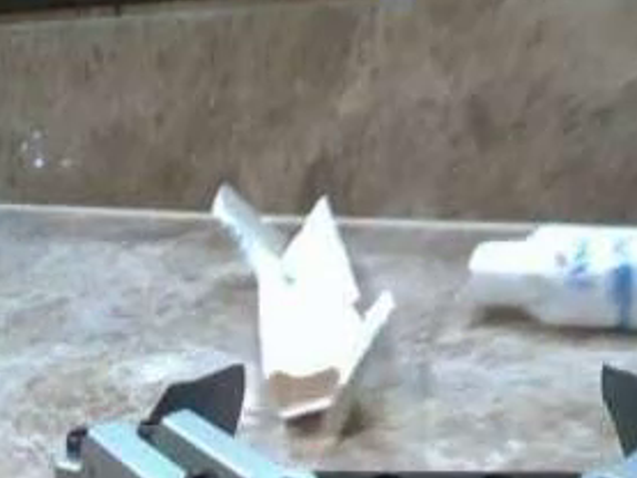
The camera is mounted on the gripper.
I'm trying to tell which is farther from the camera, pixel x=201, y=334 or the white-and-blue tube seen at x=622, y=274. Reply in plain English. Of pixel x=201, y=334 and the white-and-blue tube seen at x=622, y=274, the one farther from the camera is pixel x=201, y=334.
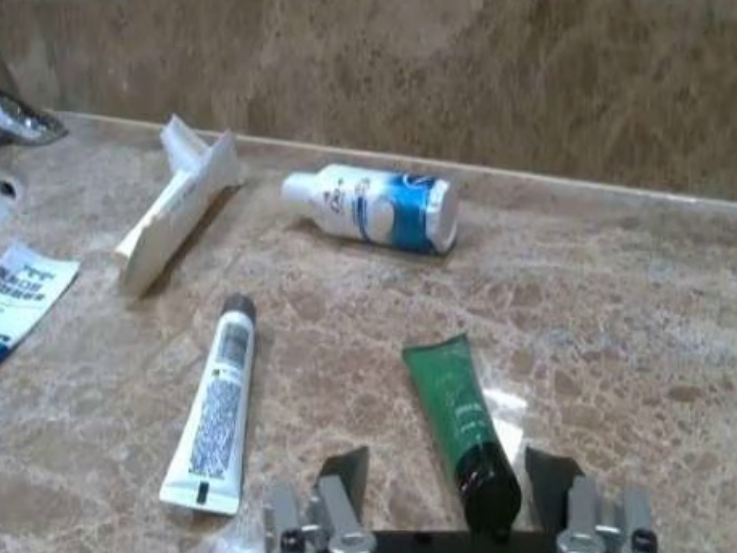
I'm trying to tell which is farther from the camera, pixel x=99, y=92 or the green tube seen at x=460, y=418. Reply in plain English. Of pixel x=99, y=92 and the green tube seen at x=460, y=418, the one farther from the camera is pixel x=99, y=92.
